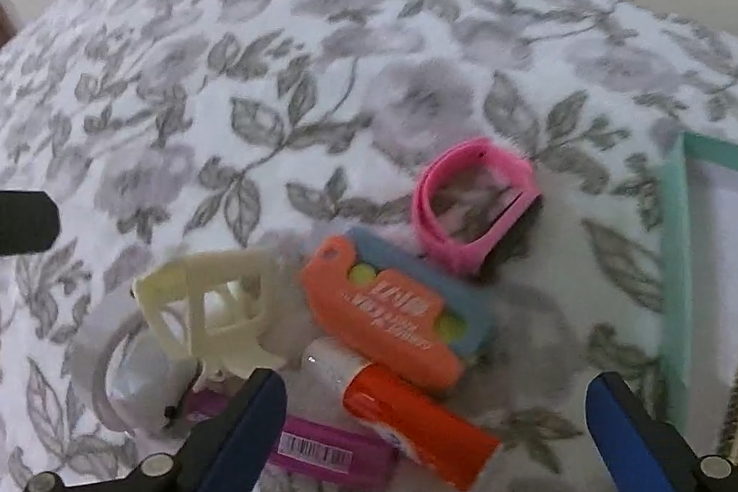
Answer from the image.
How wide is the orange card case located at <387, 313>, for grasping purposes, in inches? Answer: 1.7in
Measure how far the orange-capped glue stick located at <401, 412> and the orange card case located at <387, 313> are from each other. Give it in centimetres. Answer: 3.5cm
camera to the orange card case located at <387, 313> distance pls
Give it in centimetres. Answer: 15.4cm
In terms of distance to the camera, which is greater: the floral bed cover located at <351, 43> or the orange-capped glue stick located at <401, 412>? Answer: the floral bed cover
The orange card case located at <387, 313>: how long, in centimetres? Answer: 7.1cm
